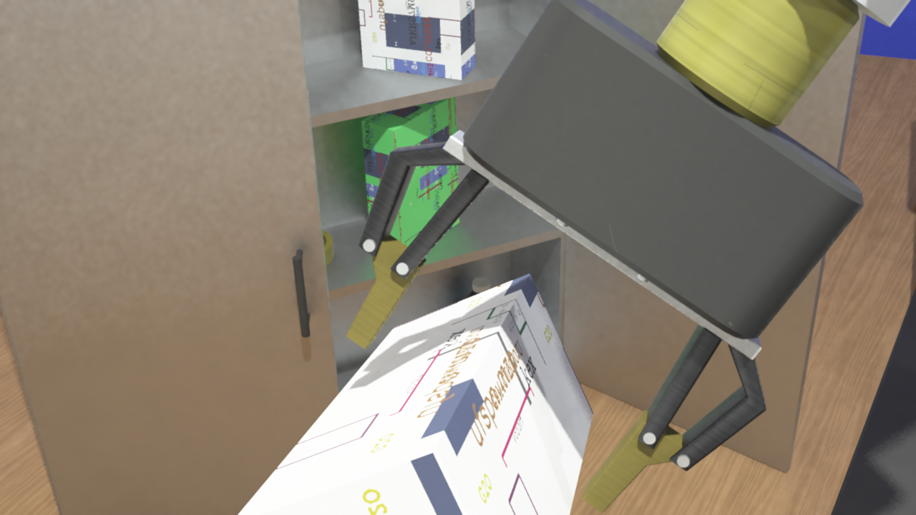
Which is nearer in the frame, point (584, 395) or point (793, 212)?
point (793, 212)

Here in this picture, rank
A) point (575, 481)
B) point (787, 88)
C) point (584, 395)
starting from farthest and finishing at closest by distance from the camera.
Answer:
1. point (584, 395)
2. point (575, 481)
3. point (787, 88)

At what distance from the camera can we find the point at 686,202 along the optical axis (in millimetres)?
384

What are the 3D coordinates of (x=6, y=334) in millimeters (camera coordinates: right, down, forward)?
(-830, 142, 2111)

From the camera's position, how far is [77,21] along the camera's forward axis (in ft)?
4.123

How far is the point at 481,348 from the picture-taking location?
1.417 feet

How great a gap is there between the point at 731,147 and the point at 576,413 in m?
0.174

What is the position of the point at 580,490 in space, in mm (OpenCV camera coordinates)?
(184, 350, 1723)

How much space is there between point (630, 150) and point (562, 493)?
141mm

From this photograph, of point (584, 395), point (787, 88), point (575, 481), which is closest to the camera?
point (787, 88)

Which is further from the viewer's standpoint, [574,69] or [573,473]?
[573,473]

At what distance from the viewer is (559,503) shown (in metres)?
0.435

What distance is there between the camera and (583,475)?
175.0cm

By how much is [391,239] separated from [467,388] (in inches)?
2.97

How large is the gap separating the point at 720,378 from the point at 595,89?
1426 mm

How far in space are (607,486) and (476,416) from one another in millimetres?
77

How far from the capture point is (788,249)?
15.01 inches

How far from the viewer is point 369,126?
163.5 centimetres

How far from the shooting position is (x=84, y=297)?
144.4 centimetres

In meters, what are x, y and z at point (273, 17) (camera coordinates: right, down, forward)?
(-0.204, -0.264, 1.262)

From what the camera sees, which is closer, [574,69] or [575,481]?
[574,69]

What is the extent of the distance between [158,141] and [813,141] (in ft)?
2.677

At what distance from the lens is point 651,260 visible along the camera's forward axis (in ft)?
1.283
